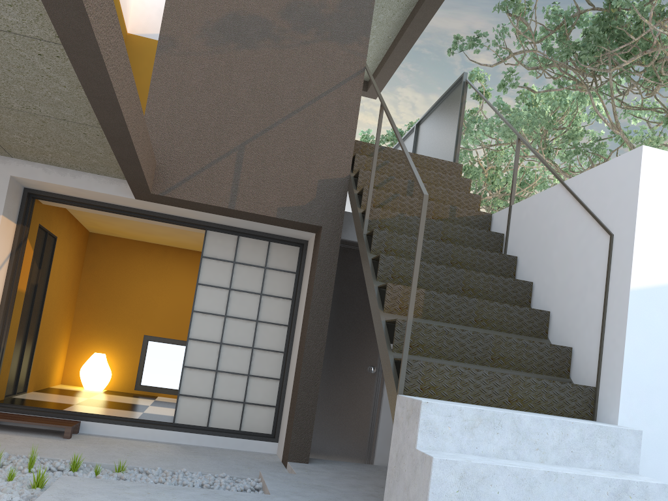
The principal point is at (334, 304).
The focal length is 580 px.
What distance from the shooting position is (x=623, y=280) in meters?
3.10

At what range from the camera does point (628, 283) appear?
306 cm

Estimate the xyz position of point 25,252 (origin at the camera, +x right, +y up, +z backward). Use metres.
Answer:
(-2.87, 0.49, -5.37)

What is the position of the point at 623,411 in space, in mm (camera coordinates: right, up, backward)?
(1503, -555, -2984)

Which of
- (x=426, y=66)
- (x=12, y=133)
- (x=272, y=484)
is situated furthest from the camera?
(x=426, y=66)

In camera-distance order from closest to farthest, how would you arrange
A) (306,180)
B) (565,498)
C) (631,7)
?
(565,498)
(306,180)
(631,7)

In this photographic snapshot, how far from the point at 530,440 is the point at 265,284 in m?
3.38

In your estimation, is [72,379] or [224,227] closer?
[224,227]

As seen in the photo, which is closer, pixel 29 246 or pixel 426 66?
pixel 29 246

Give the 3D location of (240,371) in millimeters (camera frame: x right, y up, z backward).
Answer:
(-884, -629, -5440)

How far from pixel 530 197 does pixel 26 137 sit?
366 cm

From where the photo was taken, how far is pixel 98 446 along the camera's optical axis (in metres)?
4.52

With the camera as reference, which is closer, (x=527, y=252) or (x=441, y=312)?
(x=441, y=312)

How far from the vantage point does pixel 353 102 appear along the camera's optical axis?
5048 mm

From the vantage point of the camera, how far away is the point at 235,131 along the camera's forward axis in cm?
480

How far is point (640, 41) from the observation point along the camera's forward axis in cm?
558

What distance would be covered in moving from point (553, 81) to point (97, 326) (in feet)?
21.2

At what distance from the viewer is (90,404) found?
5.94m

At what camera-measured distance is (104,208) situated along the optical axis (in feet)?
17.2

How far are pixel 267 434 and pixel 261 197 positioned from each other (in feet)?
7.25

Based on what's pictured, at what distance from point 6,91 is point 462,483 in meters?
3.27

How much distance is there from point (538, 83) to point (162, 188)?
16.2 meters

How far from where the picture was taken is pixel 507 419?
266cm
